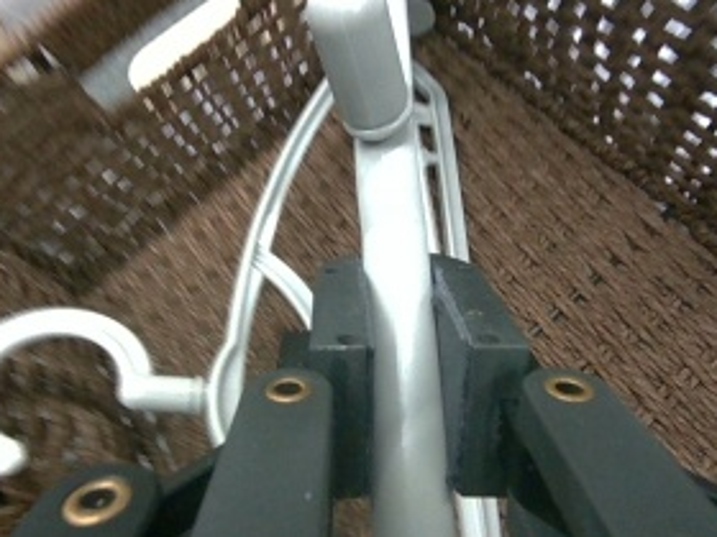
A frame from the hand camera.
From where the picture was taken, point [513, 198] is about 26 centimeters away.
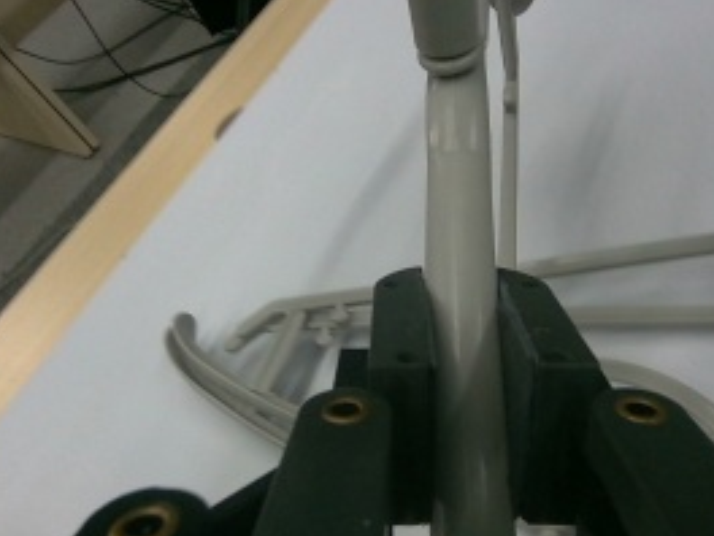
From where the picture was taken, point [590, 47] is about 39 centimeters away.
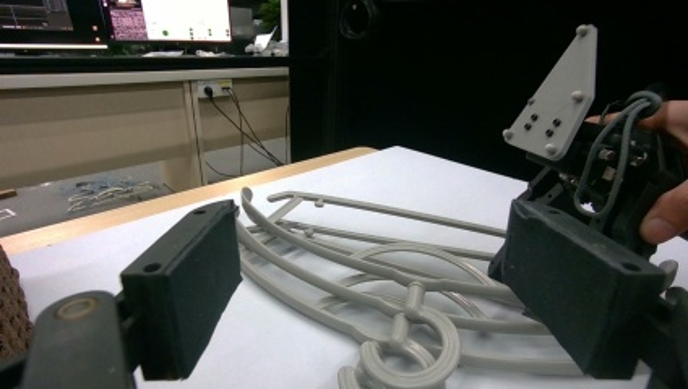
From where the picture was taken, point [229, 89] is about 169 centimeters away.
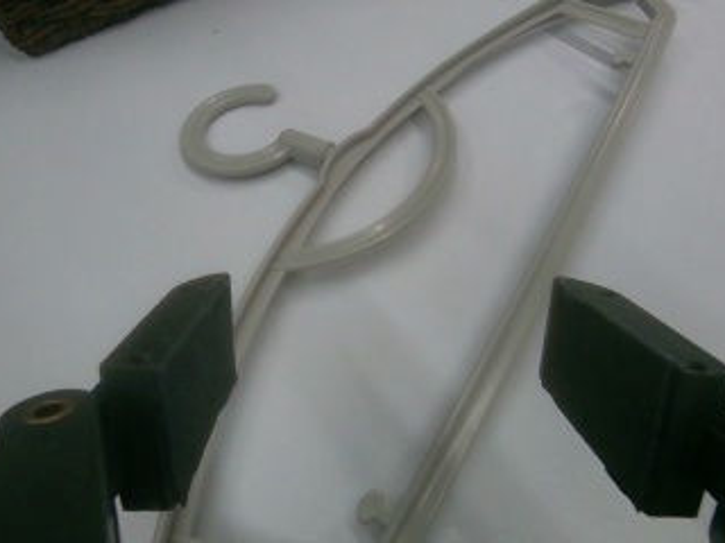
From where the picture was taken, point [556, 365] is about 10 centimeters away.
